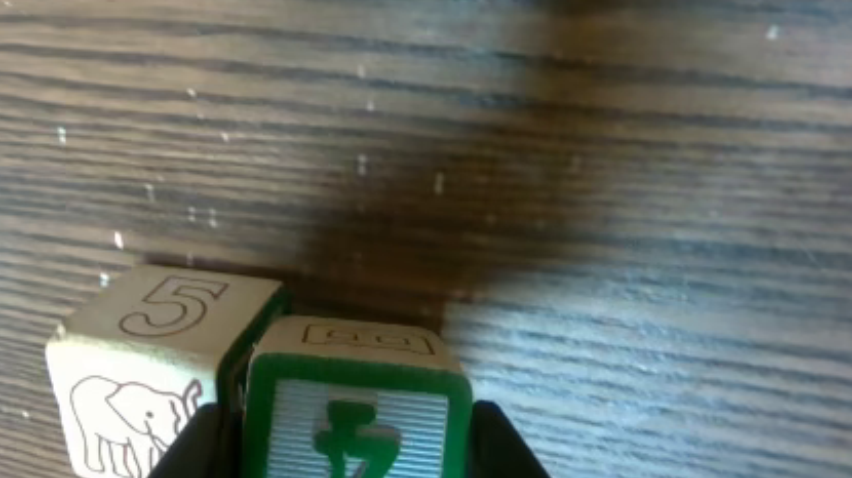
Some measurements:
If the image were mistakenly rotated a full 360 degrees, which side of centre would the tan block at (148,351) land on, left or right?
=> left
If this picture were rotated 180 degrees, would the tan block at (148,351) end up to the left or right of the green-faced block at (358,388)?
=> right
